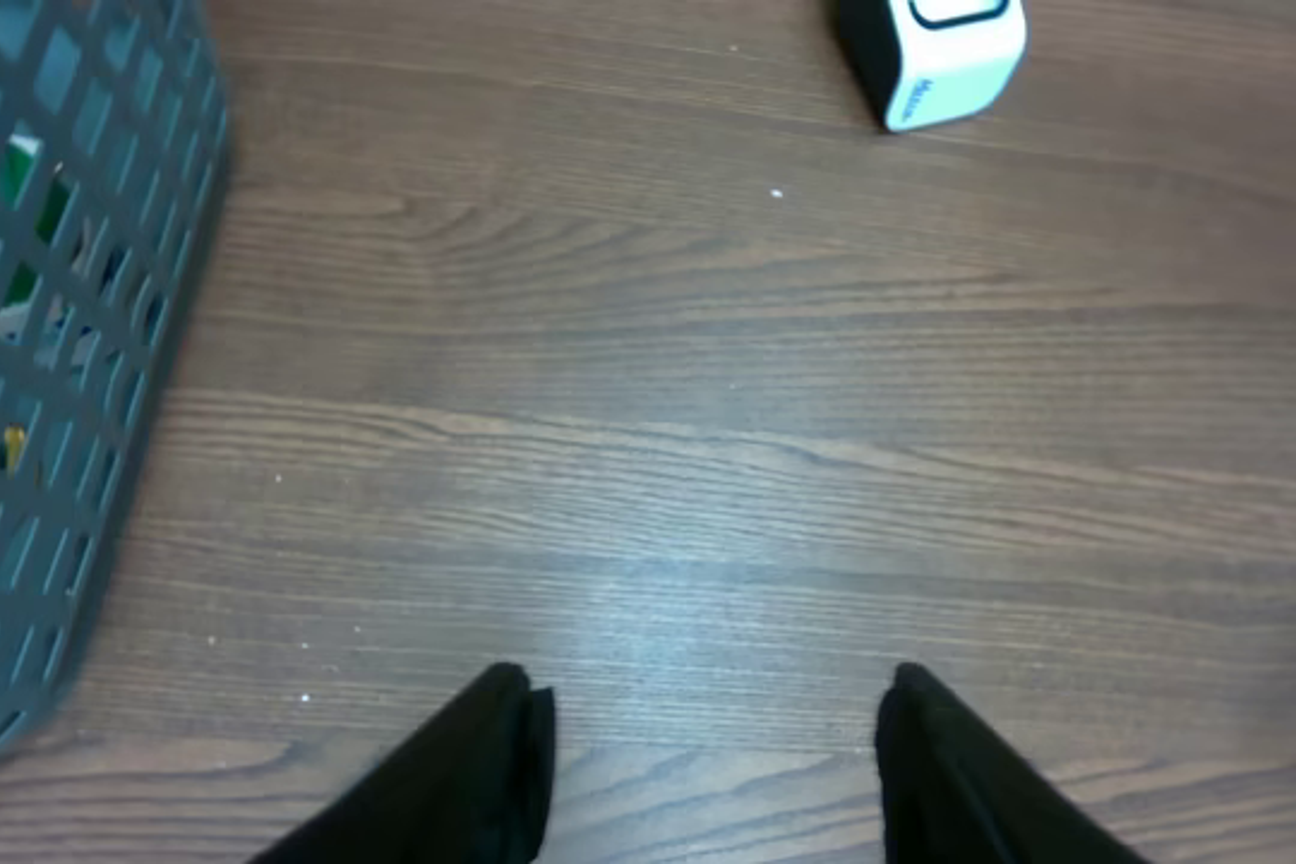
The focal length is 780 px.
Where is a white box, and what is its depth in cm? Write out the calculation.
Position in the image: (934, 49)
Endpoints: (855, 66), (1016, 66)
Apparent size = 1016 - 855 = 161 px
Physical size: about 9.9 cm
Depth = focal length * physical size / apparent size = 780 * 9.9 / 161 = 48.0 cm
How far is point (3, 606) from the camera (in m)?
0.268
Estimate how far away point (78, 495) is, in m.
0.302
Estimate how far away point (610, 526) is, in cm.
40.0
